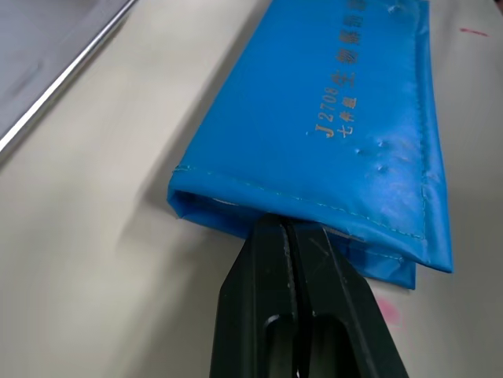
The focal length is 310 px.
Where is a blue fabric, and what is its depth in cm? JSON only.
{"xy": [341, 66], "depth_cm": 12.9}
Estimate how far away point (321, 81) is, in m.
0.122
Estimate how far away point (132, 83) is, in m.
0.141
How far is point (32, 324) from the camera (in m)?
0.084
